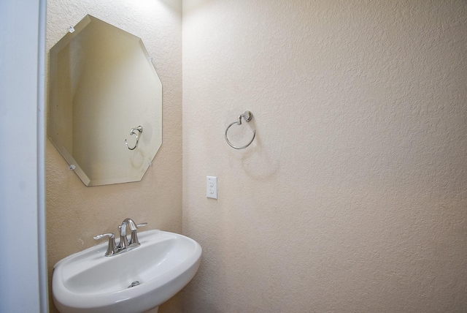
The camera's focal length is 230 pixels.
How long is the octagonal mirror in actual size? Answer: It's 72.3 cm long.
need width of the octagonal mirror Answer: Close to 48.1 cm.
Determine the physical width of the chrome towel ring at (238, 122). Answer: Around 12.5 cm, I'd say.
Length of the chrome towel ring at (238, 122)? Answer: About 17.6 cm, I think.
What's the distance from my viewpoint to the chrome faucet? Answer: Close to 97.3 cm.
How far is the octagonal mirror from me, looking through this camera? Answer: The depth is 100.9 cm.
